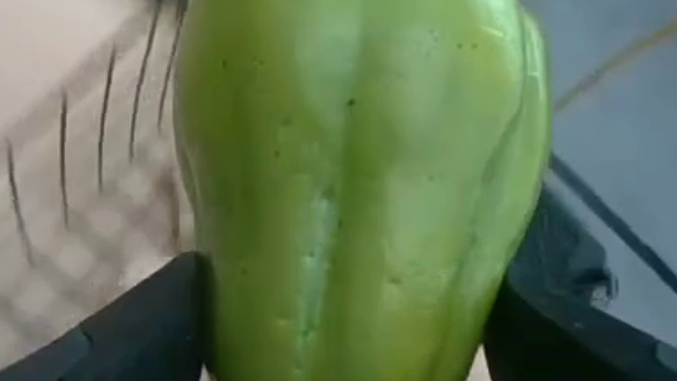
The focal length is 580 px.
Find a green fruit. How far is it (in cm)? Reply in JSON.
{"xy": [363, 81], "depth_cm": 8.4}
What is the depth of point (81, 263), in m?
0.327
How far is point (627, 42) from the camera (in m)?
2.424
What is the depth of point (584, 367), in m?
0.073
